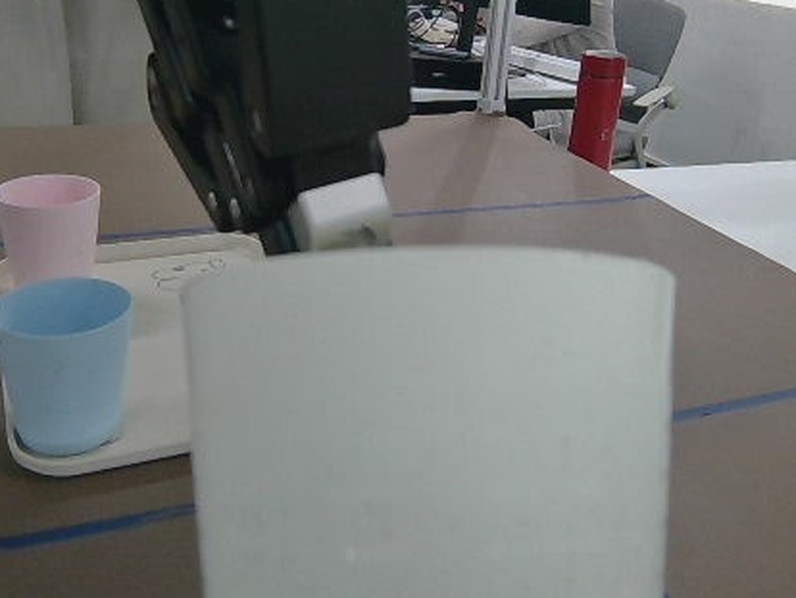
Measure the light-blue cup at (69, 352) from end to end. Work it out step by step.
Actual span ~ 10.1 cm
Opposite edges: (54, 279), (90, 448)
Span in the image = sqrt((90 - 54)**2 + (448 - 279)**2) = 173 px
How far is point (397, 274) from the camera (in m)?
0.131
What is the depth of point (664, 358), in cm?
15.3
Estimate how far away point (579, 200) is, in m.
1.022
